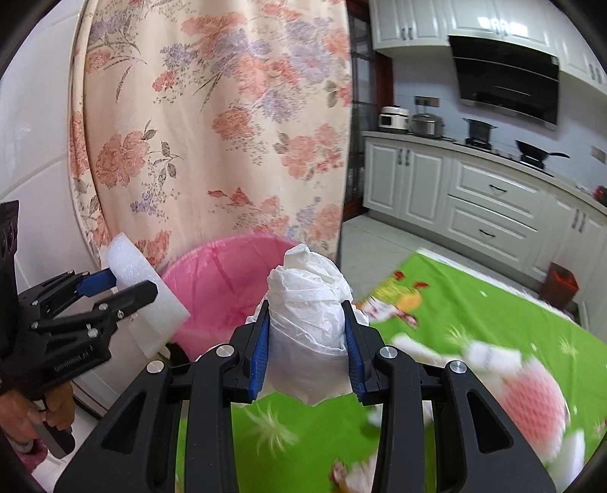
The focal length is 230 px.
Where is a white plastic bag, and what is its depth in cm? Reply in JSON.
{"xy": [308, 290], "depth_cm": 10.7}
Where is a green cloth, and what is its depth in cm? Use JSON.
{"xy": [460, 308], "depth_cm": 31.6}
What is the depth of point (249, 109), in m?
0.383
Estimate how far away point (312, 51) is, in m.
0.429
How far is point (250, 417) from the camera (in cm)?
21.0
